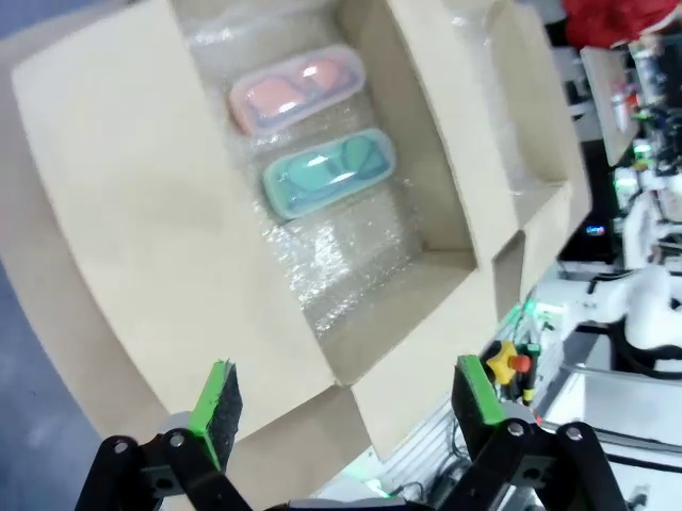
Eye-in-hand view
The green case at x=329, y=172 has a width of 0.06 metres.
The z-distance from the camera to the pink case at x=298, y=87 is 0.38 metres.
